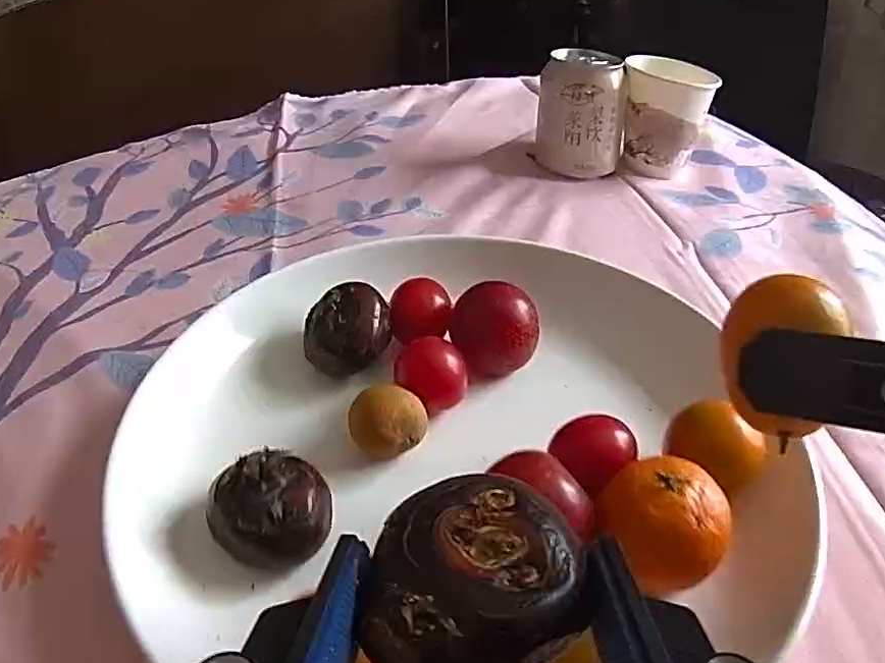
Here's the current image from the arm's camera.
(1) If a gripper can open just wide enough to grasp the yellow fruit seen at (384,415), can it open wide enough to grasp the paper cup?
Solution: no
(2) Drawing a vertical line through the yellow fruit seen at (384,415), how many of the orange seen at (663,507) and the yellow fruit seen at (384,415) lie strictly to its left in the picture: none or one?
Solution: none
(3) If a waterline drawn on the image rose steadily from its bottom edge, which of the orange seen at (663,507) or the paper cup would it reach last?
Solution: the paper cup
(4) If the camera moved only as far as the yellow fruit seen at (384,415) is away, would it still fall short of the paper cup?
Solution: yes
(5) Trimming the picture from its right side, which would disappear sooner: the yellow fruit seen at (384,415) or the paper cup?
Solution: the paper cup
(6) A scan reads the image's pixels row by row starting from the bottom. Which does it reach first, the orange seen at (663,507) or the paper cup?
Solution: the orange
